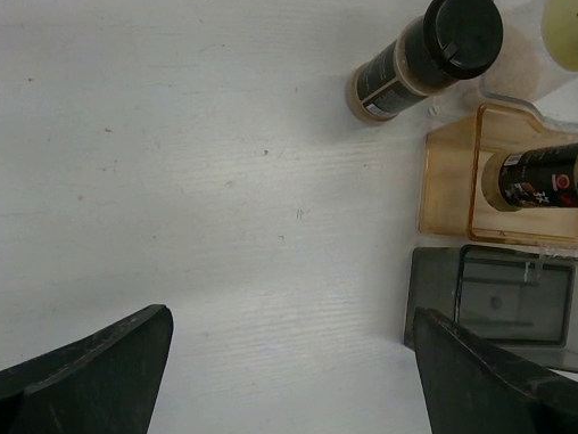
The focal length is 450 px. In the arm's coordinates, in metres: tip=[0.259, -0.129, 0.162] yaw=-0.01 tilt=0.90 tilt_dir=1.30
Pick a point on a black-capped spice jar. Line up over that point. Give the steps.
Black-capped spice jar: pixel (452, 44)
Spot straight below the gripper: (229, 286)
Error right in the picture ~ 0.086 m
Error up in the picture ~ 0.116 m
Picture right, in the arm's axes = (cos(yaw), sin(yaw)) = (cos(-0.01), sin(-0.01)) = (1.000, -0.010)
Picture up, in the arm's axes = (-sin(yaw), cos(yaw)) = (0.010, 1.000)
Move = error right * picture right + error up * picture up = 0.086 * (1.000, -0.010) + 0.116 * (0.010, 1.000) = (0.087, 0.115) m
New position = tip + move = (0.259, -0.129) + (0.087, 0.115) = (0.346, -0.014) m
Length of the move = sqrt(0.087**2 + 0.115**2) = 0.144 m
Already lined up (within 0.02 m)? 0.144 >= 0.02, so no
